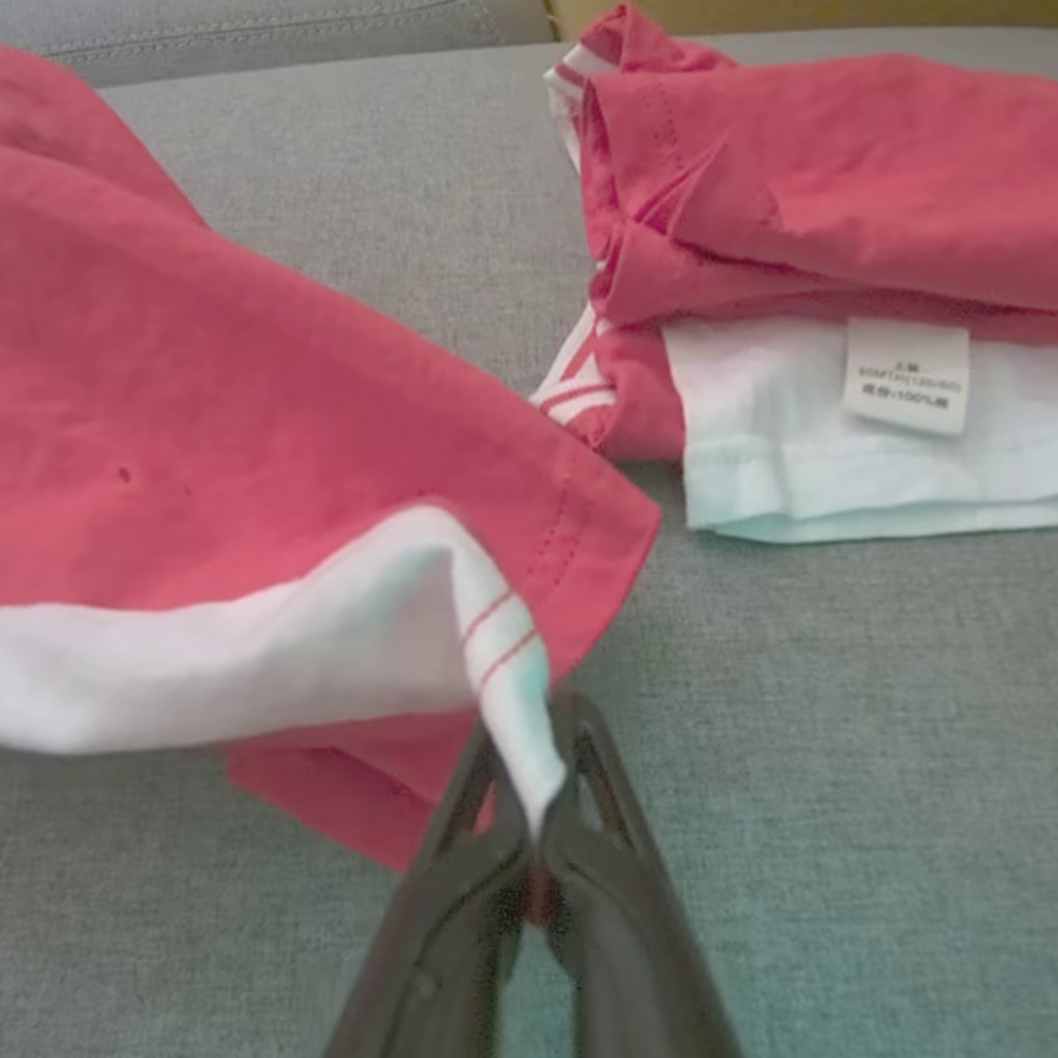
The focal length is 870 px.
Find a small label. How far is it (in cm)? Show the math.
Pixel: (904, 357)
Edge pixels: (845, 368), (967, 383)
Size in pixels = √((967 - 845)² + (383 - 368)²) = 123 px
Actual size ≈ 2.6 cm
Depth = focal length × actual size / size in pixels = 870 × 2.6 / 123 = 18.4 cm
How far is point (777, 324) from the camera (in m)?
0.19
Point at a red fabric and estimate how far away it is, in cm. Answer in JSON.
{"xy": [1021, 208], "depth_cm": 17.7}
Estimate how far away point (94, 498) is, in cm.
14.7
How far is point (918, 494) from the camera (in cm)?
17.9
